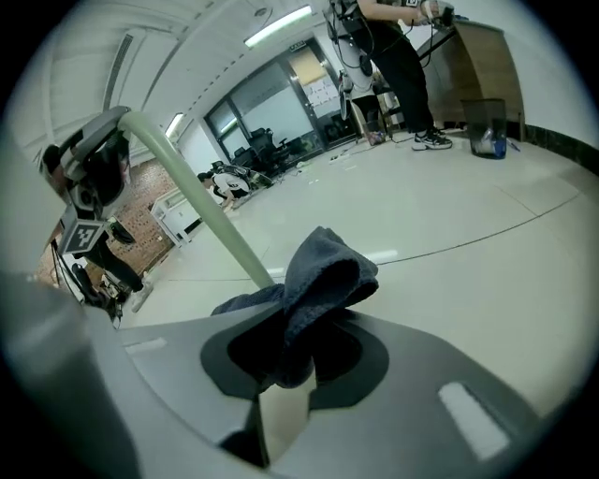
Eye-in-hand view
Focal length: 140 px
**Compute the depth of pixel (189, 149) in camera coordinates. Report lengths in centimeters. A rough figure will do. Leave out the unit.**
326

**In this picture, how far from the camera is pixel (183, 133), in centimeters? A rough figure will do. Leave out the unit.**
297

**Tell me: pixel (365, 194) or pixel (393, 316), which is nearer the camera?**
pixel (393, 316)

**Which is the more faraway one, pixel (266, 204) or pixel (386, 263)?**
pixel (266, 204)

